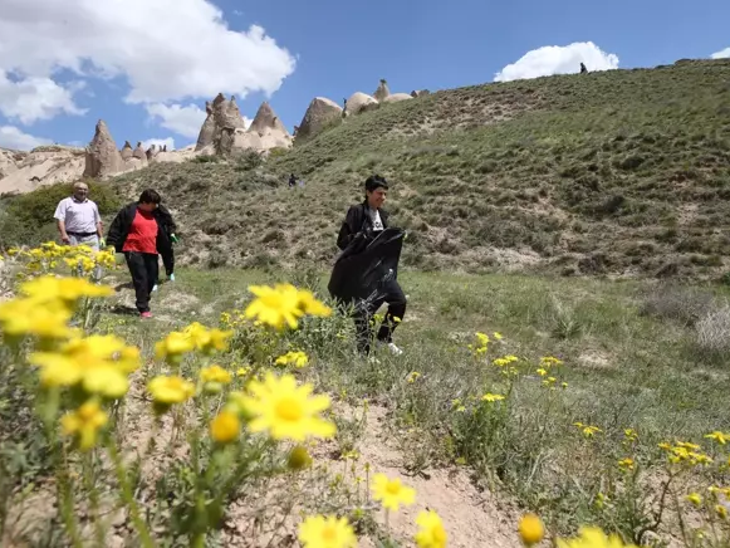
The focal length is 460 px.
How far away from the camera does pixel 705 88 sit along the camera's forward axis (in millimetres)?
23683

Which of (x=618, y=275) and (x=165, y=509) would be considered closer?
(x=165, y=509)

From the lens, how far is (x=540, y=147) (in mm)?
19915

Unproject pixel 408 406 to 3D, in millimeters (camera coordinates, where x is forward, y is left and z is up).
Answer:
(2885, -278, -839)

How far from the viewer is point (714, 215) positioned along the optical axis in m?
13.1

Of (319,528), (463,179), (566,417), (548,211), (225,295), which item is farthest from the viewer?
(463,179)

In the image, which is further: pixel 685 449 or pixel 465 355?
pixel 465 355

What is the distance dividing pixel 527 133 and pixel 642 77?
13.3m

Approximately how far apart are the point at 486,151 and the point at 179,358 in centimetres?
2181

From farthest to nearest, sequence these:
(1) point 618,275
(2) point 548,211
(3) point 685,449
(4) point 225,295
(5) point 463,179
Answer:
1. (5) point 463,179
2. (2) point 548,211
3. (1) point 618,275
4. (4) point 225,295
5. (3) point 685,449

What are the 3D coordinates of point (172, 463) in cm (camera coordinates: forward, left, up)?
(153, 64, -63)

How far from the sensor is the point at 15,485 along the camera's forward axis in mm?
1356

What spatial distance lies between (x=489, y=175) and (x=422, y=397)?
677 inches

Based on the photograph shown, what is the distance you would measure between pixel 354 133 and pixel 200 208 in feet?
52.2

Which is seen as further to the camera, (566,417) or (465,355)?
(465,355)

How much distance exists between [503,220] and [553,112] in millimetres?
16000

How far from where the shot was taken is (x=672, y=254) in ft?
39.2

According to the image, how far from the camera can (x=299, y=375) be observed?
3.16 meters

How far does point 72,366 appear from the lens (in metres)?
0.76

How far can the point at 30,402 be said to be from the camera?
1.52 m

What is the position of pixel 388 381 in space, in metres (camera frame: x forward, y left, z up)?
(3.25, -0.17, -0.76)

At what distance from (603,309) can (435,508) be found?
282 inches

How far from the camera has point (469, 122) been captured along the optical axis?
30708mm
